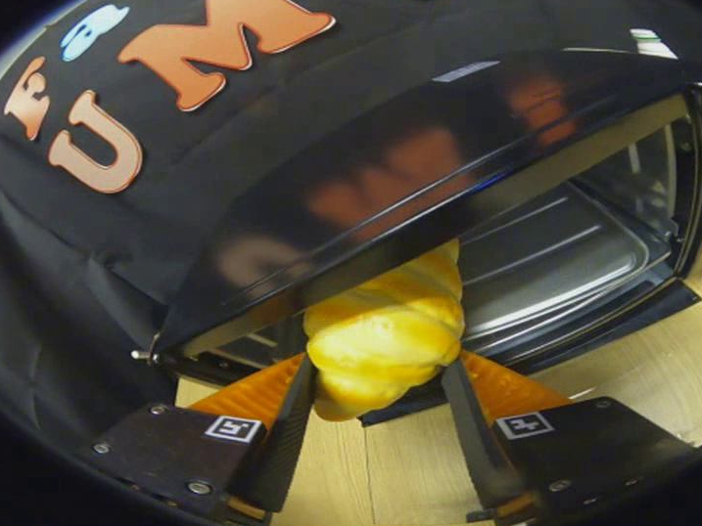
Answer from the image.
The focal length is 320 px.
camera depth of the golden croissant at column 384, row 336	11.9 cm.
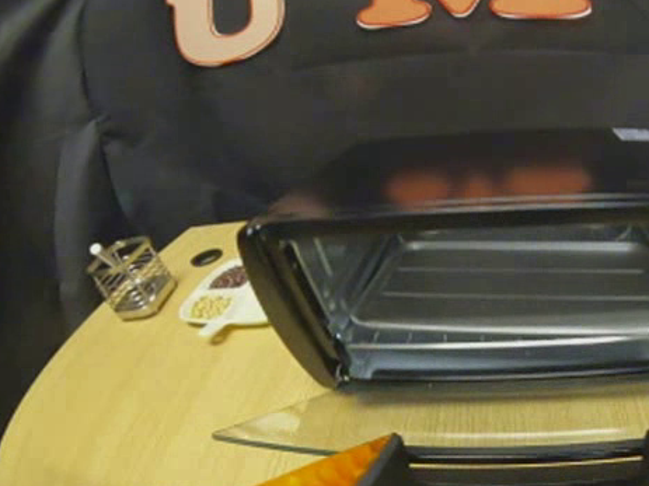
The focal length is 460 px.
camera depth of the small white dish at column 223, row 297	59.7 cm.
